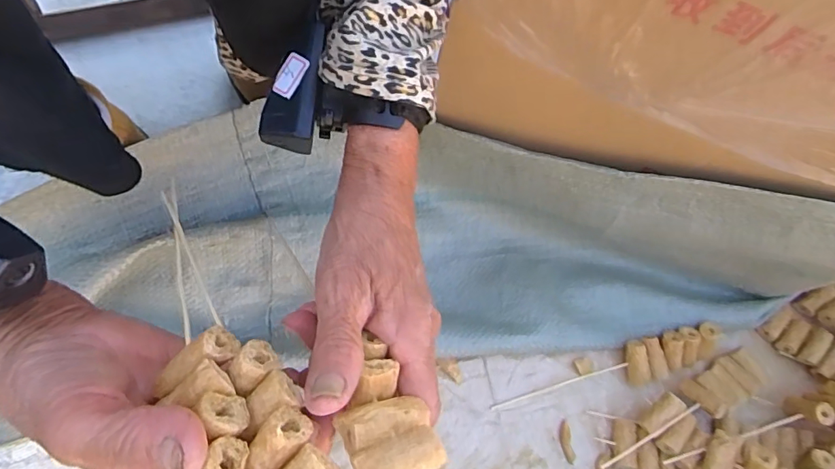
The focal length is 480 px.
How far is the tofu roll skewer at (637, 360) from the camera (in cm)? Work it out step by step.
Edges: (492, 405), (717, 345)
True size ~ 21.2 cm
Size in pixels = sqrt((717 - 492)**2 + (405 - 345)**2) = 233 px
Depth = focal length * true size / size in pixels = 480 * 21.2 / 233 = 43.7 cm
